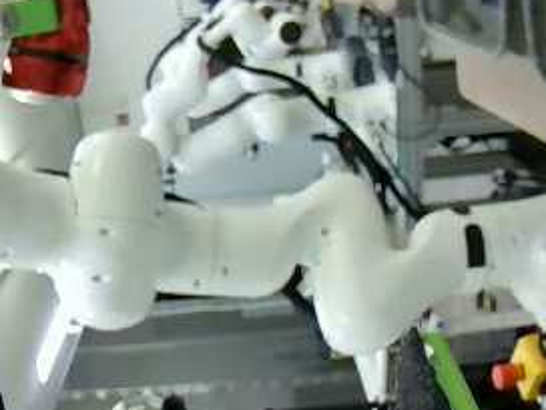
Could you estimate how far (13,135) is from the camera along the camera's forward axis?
4.305 m

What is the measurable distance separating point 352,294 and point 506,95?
1.014ft

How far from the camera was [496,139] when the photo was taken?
2.315 meters

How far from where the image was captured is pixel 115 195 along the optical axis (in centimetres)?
79.5

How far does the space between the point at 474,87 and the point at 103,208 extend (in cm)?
53.8

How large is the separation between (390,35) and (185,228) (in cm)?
126.4

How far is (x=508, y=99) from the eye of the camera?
2.889 ft

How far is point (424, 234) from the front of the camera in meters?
0.914

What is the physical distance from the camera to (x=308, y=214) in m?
0.929

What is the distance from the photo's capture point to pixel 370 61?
85.14 inches

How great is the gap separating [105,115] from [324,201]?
5.631 m

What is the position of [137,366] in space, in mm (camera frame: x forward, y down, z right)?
(4734, 1076, -875)

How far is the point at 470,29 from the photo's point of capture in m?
0.904

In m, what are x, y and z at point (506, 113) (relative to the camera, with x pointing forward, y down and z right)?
(0.891, -0.111, 0.296)

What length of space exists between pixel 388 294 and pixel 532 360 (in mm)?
367

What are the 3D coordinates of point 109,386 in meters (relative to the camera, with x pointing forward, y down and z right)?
(4.559, 1.179, -1.027)

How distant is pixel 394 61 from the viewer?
194.9cm
